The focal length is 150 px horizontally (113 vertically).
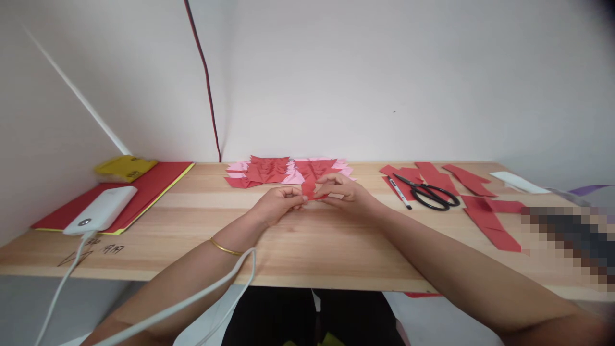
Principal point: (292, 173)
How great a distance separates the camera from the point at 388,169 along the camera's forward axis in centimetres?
45.4

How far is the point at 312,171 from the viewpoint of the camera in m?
0.43

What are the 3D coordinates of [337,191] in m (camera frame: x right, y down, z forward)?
(0.083, 0.044, 0.278)

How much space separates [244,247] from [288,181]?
0.23 meters

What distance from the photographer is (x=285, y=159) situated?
486 mm

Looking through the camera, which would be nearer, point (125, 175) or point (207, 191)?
point (207, 191)

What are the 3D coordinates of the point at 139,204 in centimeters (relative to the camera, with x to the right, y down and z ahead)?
(-38.5, 10.5, 38.3)

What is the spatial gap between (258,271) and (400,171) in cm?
46.9

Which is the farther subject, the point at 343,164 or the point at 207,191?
the point at 343,164

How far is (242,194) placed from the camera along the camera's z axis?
0.40 meters

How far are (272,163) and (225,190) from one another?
0.17 m

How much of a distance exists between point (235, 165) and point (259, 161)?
0.273 feet

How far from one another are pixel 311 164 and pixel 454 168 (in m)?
0.42

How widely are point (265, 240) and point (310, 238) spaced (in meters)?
0.09

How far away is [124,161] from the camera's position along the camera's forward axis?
479mm

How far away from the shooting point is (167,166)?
510mm

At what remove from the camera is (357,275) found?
24.2 centimetres

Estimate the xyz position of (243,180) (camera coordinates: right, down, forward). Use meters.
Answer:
(-0.137, 0.027, 0.429)

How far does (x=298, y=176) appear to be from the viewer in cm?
43.6

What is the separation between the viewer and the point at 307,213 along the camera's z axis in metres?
0.34
